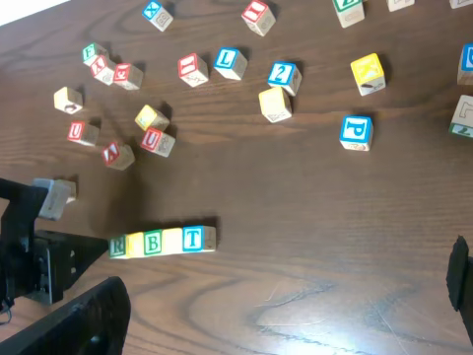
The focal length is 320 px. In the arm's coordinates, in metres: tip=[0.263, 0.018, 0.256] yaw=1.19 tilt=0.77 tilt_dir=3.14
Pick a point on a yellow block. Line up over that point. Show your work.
Yellow block: at (366, 67)
Spot straight below the gripper: (368, 275)
Gap right in the image ≈ 0.016 m
Gap up in the image ≈ 0.220 m
Image right, in the arm's axes = (cos(yaw), sin(yaw)) = (cos(1.19), sin(1.19)) = (0.372, 0.928)
Image up, in the arm's axes = (-sin(yaw), cos(yaw)) = (-0.928, 0.372)
Move = gap right × image right + gap up × image up = 0.016 × (0.372, 0.928) + 0.220 × (-0.928, 0.372) = (-0.198, 0.097) m
Target = tip + move = (0.263, 0.018) + (-0.198, 0.097) = (0.065, 0.115) m
Length of the move = √((-0.198)² + 0.097²) = 0.220 m
Lined up already (within 0.02 m)? 0.220 ≥ 0.02, so no
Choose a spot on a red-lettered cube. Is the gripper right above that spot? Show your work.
Red-lettered cube: at (192, 65)
Spot straight below the gripper: (368, 275)
Gap right in the image ≈ -0.215 m
Gap up in the image ≈ 0.276 m
Image right, in the arm's axes = (cos(yaw), sin(yaw)) = (cos(1.19), sin(1.19)) = (0.372, 0.928)
Image up, in the arm's axes = (-sin(yaw), cos(yaw)) = (-0.928, 0.372)
Move = gap right × image right + gap up × image up = -0.215 × (0.372, 0.928) + 0.276 × (-0.928, 0.372) = (-0.336, -0.097) m
Target = tip + move = (0.263, 0.018) + (-0.336, -0.097) = (-0.073, -0.079) m
Length of the move = √((-0.336)² + (-0.097)²) = 0.350 m
Lined up (within 0.02 m)? 0.350 ≥ 0.02, so no
